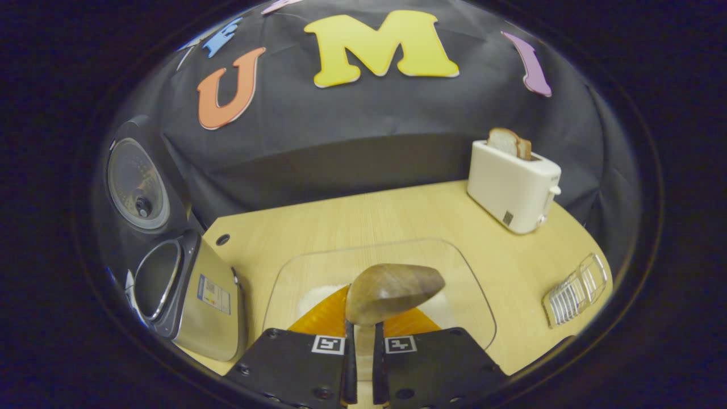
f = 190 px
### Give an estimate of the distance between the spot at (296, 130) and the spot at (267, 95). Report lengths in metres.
Best guess: 0.159 meters.

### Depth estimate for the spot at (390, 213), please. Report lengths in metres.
Looks like 0.449 meters.

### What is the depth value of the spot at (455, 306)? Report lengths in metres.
It's roughly 0.214 meters from the lens.

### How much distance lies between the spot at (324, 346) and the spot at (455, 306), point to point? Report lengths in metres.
approx 0.226 meters

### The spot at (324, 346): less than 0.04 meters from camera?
No

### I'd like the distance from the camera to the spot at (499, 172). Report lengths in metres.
Approximately 0.301 meters.

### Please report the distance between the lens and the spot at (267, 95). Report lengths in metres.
The camera is 0.350 meters from the spot at (267, 95).

